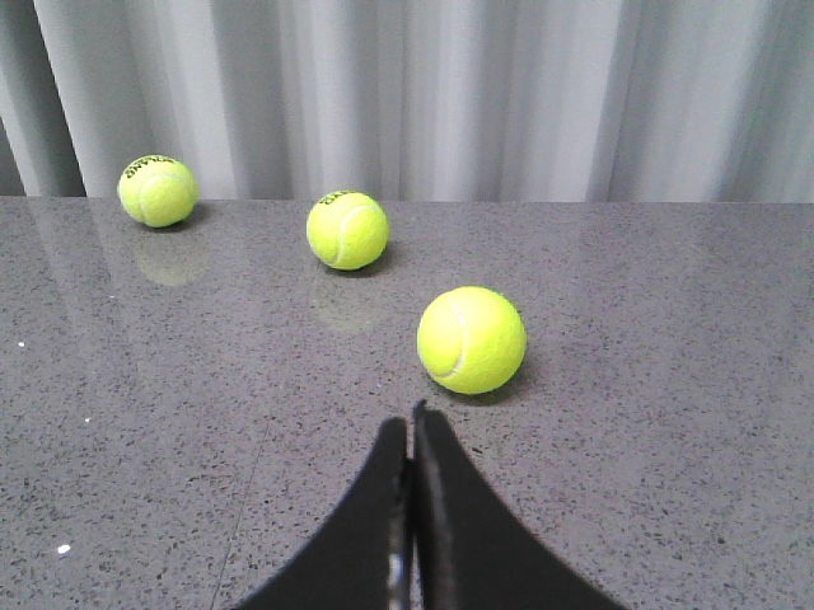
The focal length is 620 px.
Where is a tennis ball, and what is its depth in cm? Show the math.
Position in the image: (471, 329)
Edges: (417, 339), (525, 339)
Size in the image = 525 - 417 = 108 px
Real size ≈ 6.6 cm
Distance = focal length · real size / size in the image = 620 · 6.6 / 108 = 37.9 cm
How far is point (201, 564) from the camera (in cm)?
29.0
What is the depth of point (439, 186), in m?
0.687
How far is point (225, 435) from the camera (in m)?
0.364
